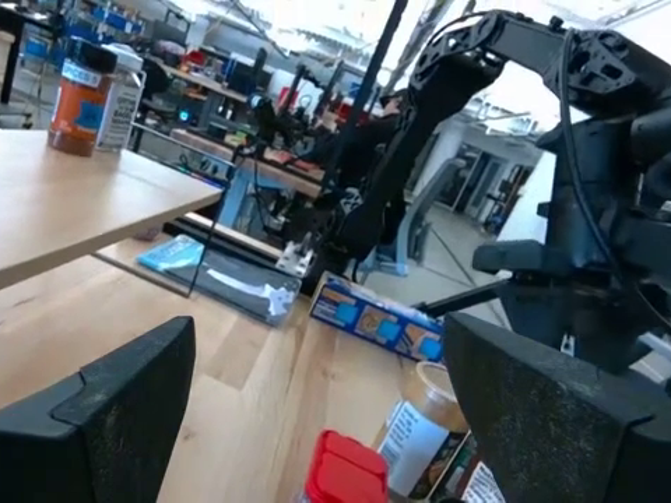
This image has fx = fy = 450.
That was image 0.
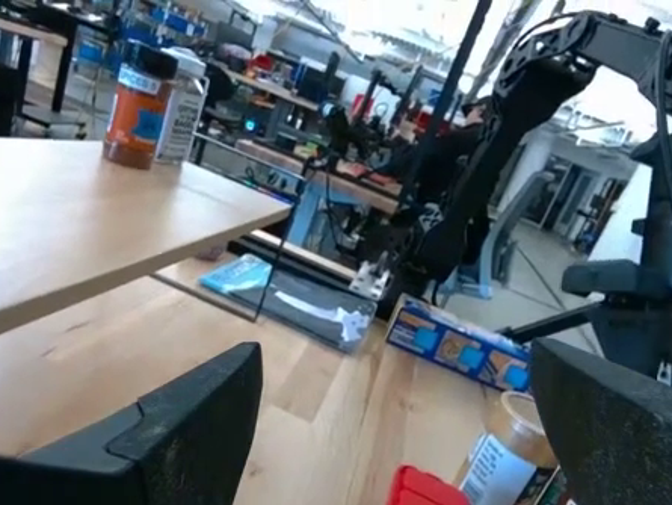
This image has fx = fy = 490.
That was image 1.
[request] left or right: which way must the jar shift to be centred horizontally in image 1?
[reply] right
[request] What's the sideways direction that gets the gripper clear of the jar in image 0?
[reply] right
